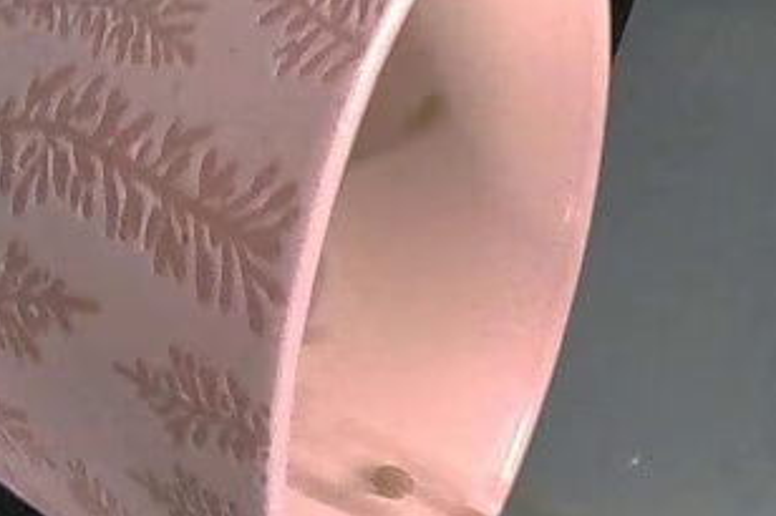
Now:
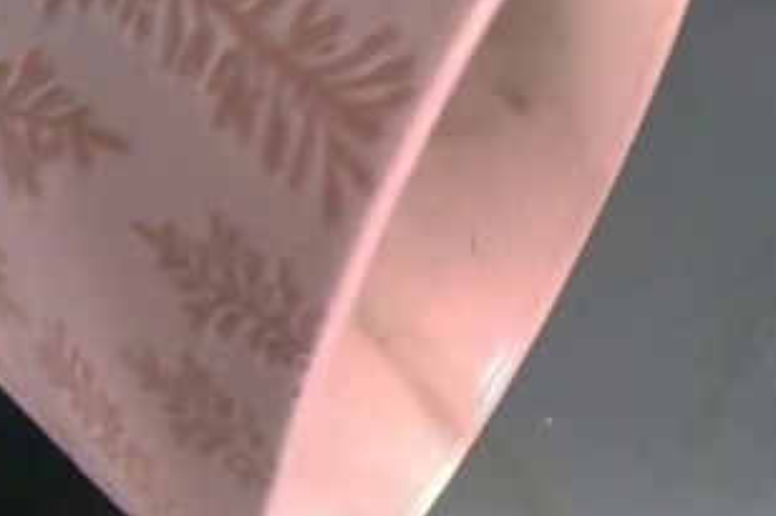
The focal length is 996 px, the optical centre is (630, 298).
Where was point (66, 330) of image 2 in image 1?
[87, 468]
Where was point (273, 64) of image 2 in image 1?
[190, 213]
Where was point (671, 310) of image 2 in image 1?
[730, 330]
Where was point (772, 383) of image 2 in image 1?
out of view
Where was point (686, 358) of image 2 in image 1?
[755, 373]
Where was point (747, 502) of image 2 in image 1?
out of view
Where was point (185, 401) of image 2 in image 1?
[186, 506]
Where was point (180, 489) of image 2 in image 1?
out of view
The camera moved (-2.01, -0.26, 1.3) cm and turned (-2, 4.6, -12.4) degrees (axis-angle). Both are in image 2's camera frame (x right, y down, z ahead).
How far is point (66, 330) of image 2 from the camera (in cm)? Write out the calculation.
Match in image 1: (87, 468)
Lens distortion: small
Without the rotation = (87, 468) rotated by (2, -4.6, 12.4) degrees = (-41, 306)
Disparity in x = -41 - 66 = -107 px
Pixels from centre = -41 - 630 = -671 px
Depth = (focal length × move right - pixels from centre × move ahead) / disparity = (996 × (-2.01) - (-671) × 1.3) / (-107) = (-2001.96 - (-872.3)) / (-107) = -1129.66 / (-107) = 10.6 cm
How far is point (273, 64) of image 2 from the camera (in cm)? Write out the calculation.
Match in image 1: (190, 213)
Lens distortion: small
Without the rotation = (190, 213) rotated by (2, -4.6, 12.4) degrees = (123, 68)
Disparity in x = 123 - 273 = -150 px
Pixels from centre = 123 - 630 = -507 px
Depth = (focal length × move right - pixels from centre × move ahead) / disparity = (996 × (-2.01) - (-507) × 1.3) / (-150) = (-2001.96 - (-659.1)) / (-150) = -1342.86 / (-150) = 9.0 cm
